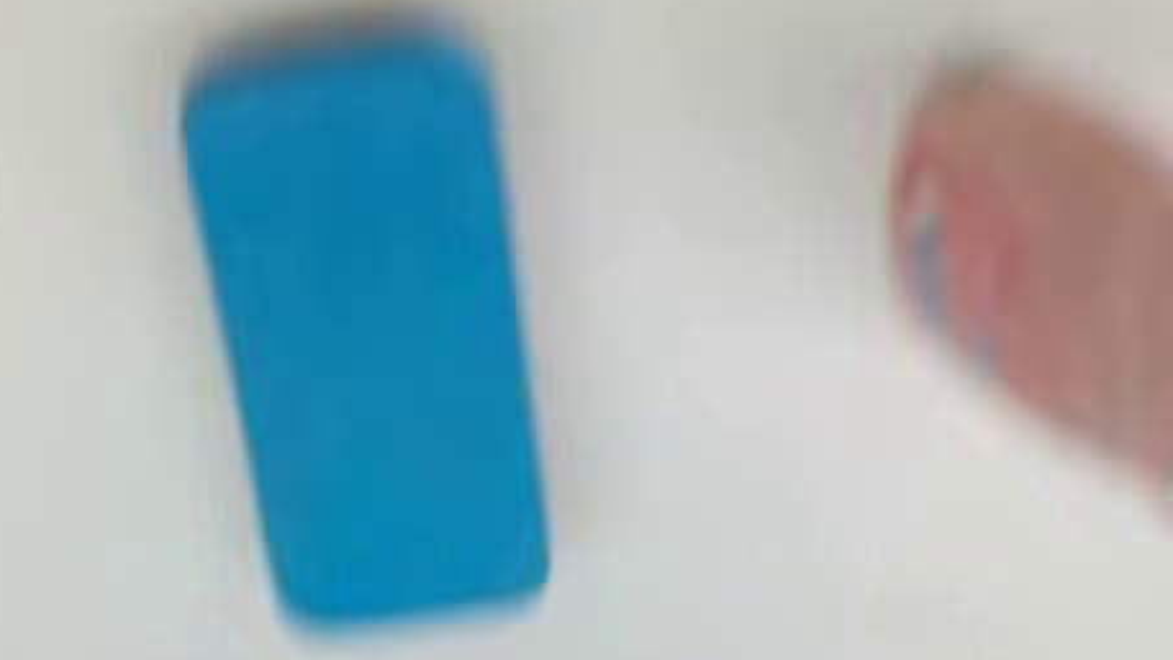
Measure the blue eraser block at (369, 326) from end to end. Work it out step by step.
Actual size ≈ 10.3 cm
Opposite edges: (326, 44), (413, 612)
Apparent size = √((413 - 326)² + (612 - 44)²) = 575 px
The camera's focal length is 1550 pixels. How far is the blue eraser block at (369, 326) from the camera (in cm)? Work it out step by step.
Depth = focal length · actual size / apparent size = 1550 · 10.3 / 575 = 27.8 cm
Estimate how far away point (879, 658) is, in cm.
31.7
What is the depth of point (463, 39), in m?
0.26
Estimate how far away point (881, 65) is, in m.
0.27
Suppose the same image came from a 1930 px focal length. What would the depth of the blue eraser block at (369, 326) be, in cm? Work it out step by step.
Depth = focal length · actual size / apparent size = 1930 · 10.3 / 575 = 34.6 cm
